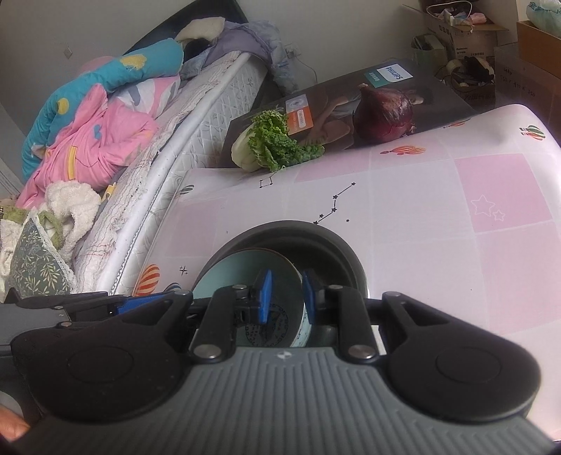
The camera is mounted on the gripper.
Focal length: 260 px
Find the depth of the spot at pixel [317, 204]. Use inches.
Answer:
approx. 11.8 in
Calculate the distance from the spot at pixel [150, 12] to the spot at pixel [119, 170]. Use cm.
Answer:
approx. 138.0 cm
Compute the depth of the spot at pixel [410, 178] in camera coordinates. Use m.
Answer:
approx. 0.265 m
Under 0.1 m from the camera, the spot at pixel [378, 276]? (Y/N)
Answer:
N
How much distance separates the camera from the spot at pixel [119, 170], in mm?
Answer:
approx. 623 mm
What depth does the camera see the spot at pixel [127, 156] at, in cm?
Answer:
approx. 62.4 cm
